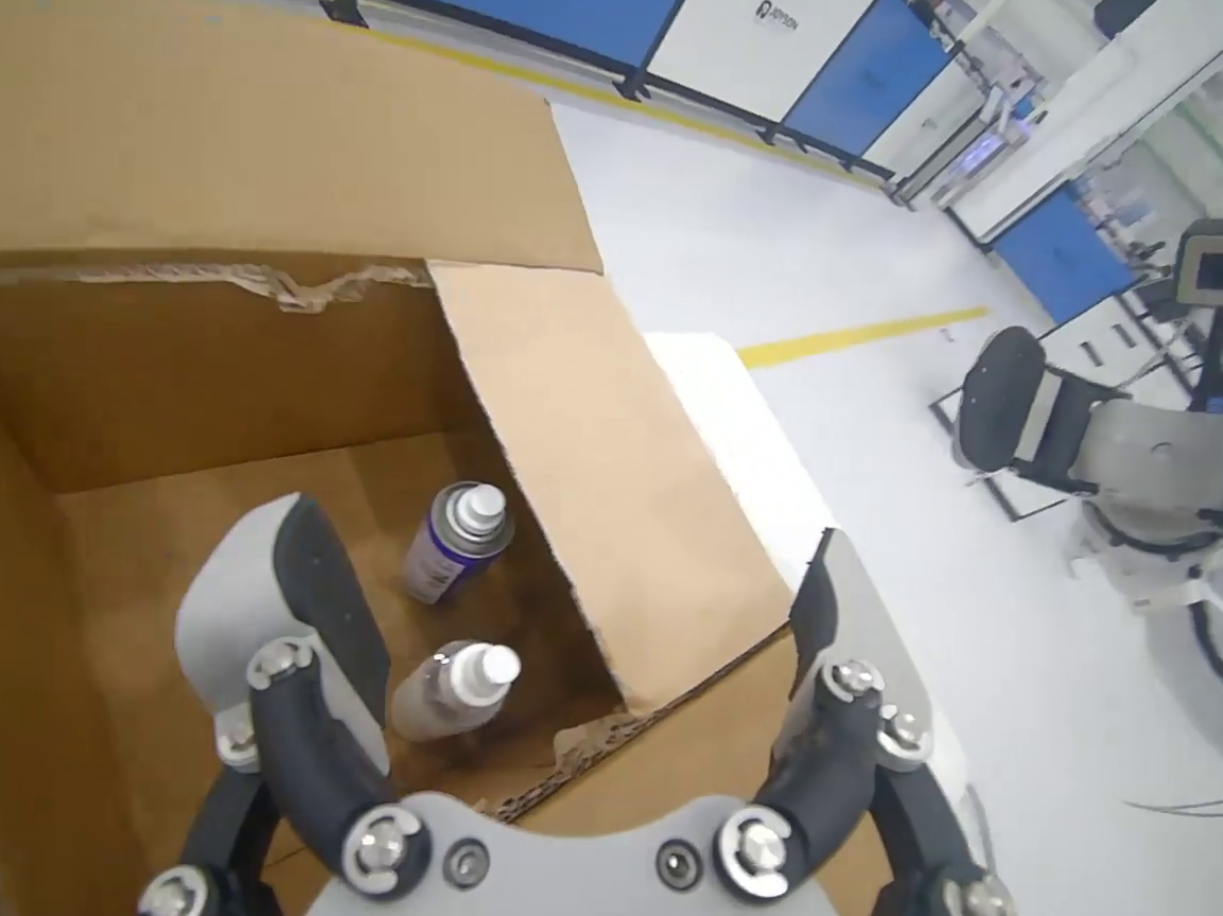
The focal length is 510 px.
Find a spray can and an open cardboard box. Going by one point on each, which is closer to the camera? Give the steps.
Spray can: at (463, 539), depth ≈ 25.8 cm
Open cardboard box: at (149, 370), depth ≈ 22.0 cm
Depths: 22.0 < 25.8
Closer: open cardboard box
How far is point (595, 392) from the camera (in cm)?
26.9
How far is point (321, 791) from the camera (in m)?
0.065
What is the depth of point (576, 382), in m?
0.265
